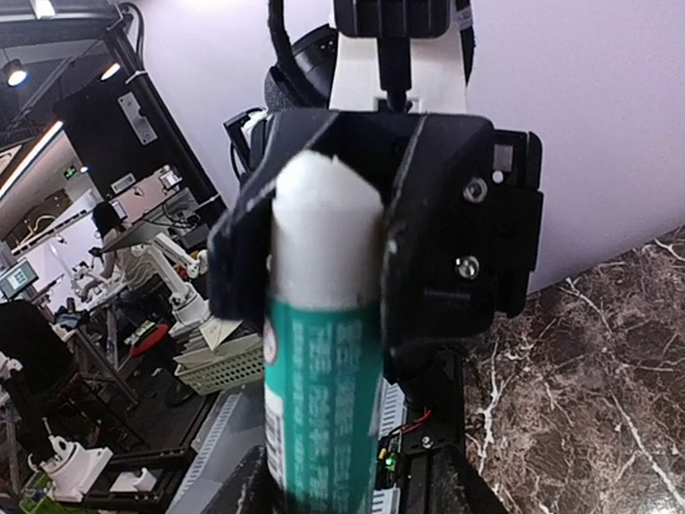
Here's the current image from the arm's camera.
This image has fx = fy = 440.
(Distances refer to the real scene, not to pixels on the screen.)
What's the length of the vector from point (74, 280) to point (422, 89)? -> 3.95 m.
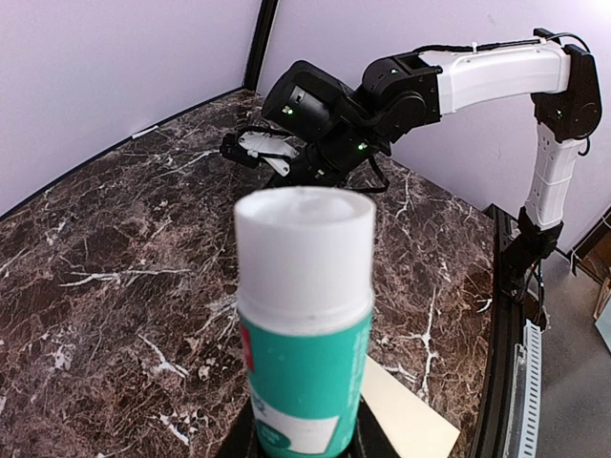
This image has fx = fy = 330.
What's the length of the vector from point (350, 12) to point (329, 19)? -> 0.06 m.
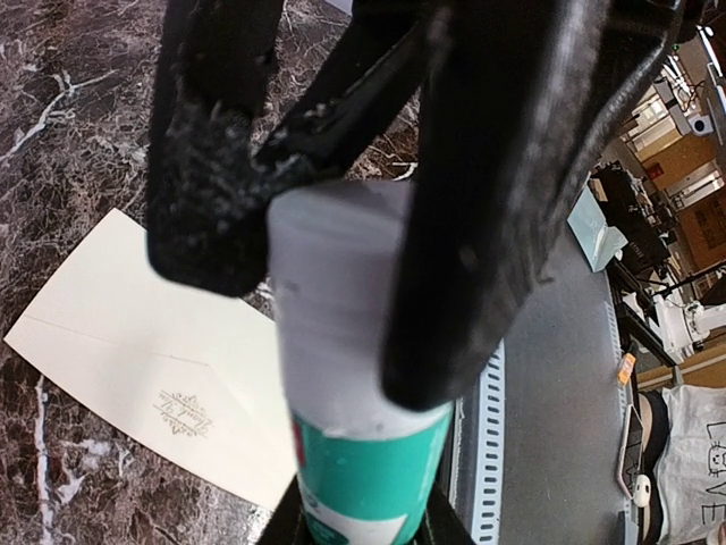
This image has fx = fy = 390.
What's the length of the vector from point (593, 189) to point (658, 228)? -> 0.75 m.
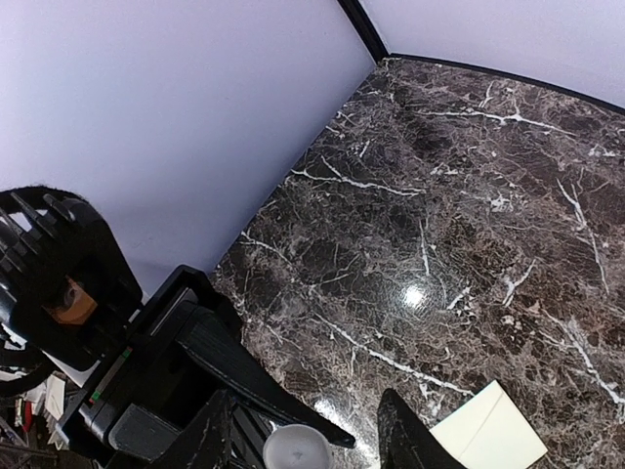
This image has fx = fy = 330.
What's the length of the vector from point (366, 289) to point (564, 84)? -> 0.48 m.
